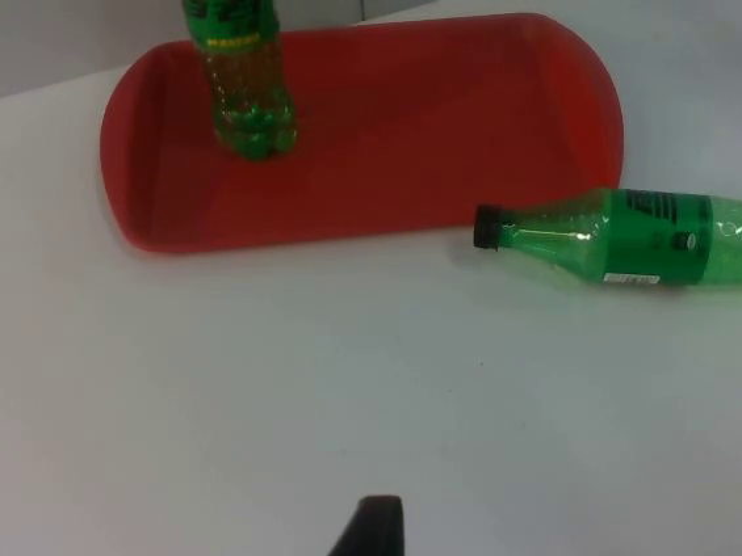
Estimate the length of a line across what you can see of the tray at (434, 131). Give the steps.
True size ~ 38.0 cm
Edge pixels: (100, 156), (619, 107)
Size in pixels = sqrt((619 - 100)**2 + (156 - 107)**2) = 521 px
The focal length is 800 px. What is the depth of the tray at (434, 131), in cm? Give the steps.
Depth = focal length * true size / size in pixels = 800 * 38.0 / 521 = 58.3 cm
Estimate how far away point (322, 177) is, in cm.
59.6
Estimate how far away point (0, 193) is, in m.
0.593
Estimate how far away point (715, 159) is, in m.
0.613
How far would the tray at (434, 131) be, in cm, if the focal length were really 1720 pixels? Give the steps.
Depth = focal length * true size / size in pixels = 1720 * 38.0 / 521 = 125.5 cm
